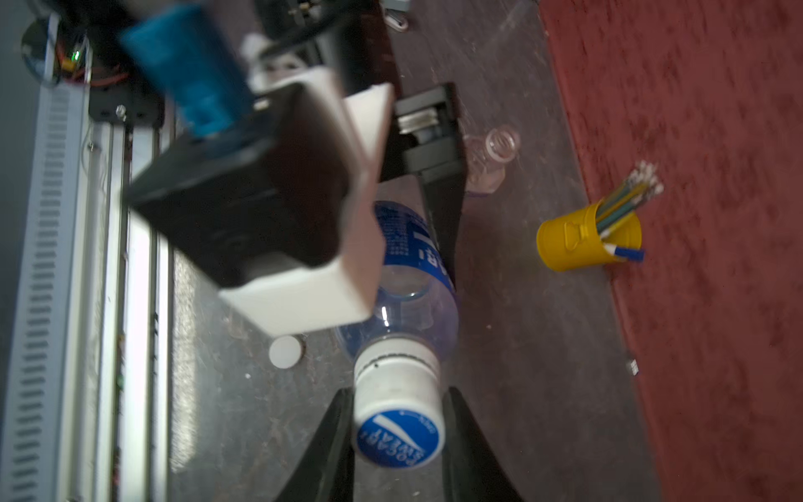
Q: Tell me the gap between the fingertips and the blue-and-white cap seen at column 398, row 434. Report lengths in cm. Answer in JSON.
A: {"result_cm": 1.4}
